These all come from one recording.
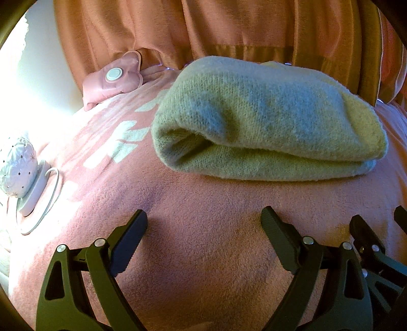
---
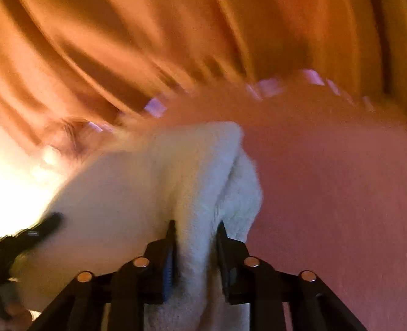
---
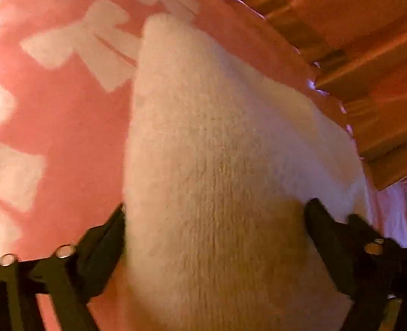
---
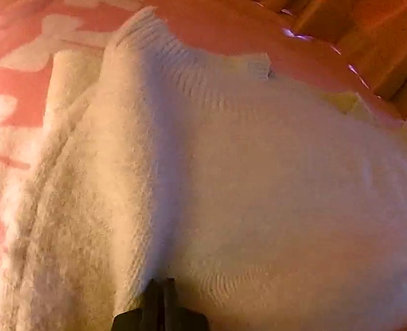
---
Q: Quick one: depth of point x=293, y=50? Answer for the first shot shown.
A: 30.1 centimeters
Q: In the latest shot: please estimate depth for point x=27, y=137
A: 17.1 centimeters
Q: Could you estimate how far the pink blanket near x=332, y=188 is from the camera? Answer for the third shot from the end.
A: 14.3 centimeters
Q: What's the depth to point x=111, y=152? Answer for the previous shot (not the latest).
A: 14.1 centimeters
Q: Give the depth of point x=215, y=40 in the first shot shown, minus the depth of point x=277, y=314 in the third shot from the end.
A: 28.8 centimeters
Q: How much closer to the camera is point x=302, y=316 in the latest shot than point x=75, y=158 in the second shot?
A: 29.4 centimeters
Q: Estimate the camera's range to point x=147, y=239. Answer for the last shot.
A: 12.3 centimeters
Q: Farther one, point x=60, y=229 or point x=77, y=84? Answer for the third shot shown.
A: Point x=77, y=84
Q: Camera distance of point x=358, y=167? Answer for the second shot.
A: 14.3 centimeters
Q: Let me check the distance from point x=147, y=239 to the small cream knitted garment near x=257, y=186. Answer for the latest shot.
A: 8.2 centimeters
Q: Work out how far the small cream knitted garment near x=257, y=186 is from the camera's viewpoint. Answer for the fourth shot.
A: 17.9 centimeters
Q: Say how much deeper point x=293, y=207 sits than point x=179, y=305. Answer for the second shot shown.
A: 7.1 centimeters
